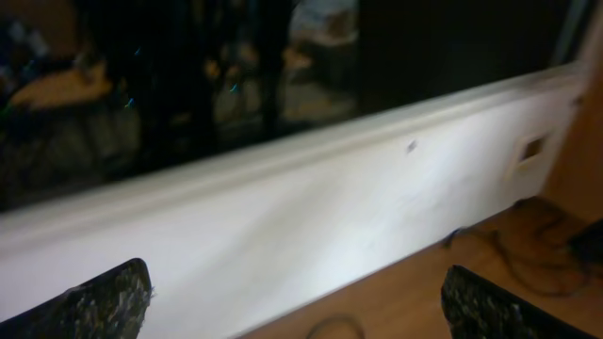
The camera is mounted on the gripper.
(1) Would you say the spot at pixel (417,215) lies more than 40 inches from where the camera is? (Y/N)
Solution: N.
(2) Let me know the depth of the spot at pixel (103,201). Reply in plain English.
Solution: The spot at pixel (103,201) appears at a camera distance of 16.2 inches.
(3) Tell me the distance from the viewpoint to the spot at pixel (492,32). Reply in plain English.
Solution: Relative to the camera, the spot at pixel (492,32) sits at a depth of 26.4 inches.
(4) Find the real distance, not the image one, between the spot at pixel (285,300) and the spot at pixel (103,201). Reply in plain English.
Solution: distance from the spot at pixel (285,300) to the spot at pixel (103,201) is roughly 16.3 inches
